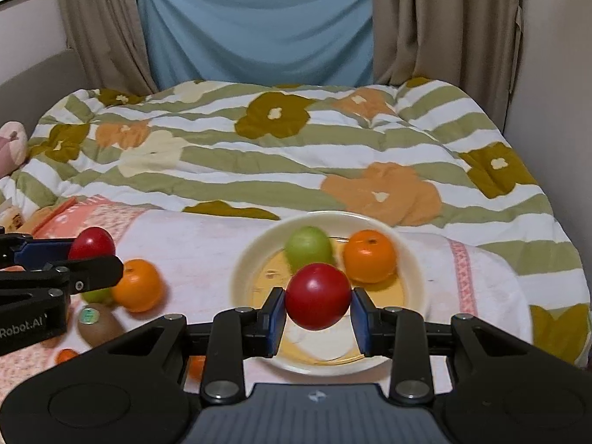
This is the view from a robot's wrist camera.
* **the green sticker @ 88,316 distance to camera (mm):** 266
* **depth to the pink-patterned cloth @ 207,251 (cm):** 38.6
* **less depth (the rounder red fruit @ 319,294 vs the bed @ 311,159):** rounder red fruit
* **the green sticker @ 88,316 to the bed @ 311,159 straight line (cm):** 67.0
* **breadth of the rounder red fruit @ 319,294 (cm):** 3.0
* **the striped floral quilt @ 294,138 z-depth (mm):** 890
